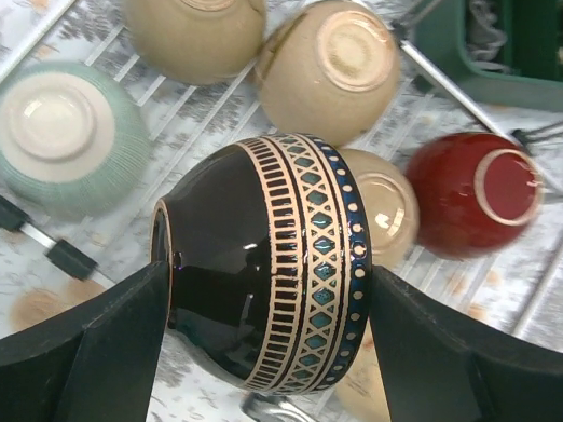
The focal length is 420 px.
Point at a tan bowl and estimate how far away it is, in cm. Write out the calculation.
Location: (328, 65)
Edge pixels: (276, 126), (381, 21)
Size in pixels = sqrt((381 - 276)^2 + (126 - 21)^2) = 148 px
Real size: about 10.8 cm
Distance = focal length * real size / size in pixels = 420 * 10.8 / 148 = 30.6 cm
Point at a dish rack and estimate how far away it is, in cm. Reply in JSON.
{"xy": [194, 121], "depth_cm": 37.6}
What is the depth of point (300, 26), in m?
0.30
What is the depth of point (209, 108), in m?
0.38
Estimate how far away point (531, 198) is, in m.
0.33
